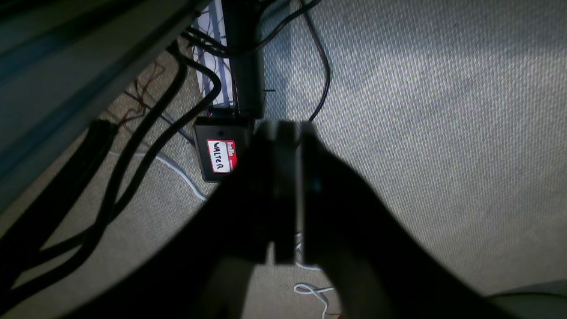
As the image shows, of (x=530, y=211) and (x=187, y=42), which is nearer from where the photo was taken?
(x=187, y=42)

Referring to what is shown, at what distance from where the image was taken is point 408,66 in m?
0.596

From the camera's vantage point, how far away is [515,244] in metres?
0.892

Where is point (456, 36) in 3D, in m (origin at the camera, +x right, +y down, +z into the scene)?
(0.297, -0.211, 0.565)

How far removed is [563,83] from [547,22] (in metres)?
0.137

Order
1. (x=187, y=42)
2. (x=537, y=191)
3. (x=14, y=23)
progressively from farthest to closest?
(x=537, y=191)
(x=187, y=42)
(x=14, y=23)

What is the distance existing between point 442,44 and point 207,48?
1.315ft

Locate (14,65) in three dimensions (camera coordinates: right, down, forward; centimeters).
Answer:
(-11.7, -4.1, 14.7)

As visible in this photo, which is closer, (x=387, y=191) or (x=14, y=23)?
(x=14, y=23)

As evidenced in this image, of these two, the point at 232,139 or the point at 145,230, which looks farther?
the point at 145,230

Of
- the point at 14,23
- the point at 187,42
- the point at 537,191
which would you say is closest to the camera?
the point at 14,23

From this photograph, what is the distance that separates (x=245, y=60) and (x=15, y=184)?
41.1cm

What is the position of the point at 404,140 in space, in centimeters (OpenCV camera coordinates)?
(25.6, -4.0, 69.0)

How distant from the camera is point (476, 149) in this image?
2.306 ft

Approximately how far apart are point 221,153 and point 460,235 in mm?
686

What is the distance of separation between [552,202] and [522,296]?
44.7cm

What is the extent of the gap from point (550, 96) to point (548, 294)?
2.612 feet

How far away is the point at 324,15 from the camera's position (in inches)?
21.56

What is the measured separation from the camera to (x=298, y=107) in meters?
0.646

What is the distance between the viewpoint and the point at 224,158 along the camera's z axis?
602 millimetres

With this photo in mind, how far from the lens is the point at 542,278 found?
989 millimetres

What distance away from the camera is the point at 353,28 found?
0.559 metres

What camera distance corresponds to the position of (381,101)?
0.637m
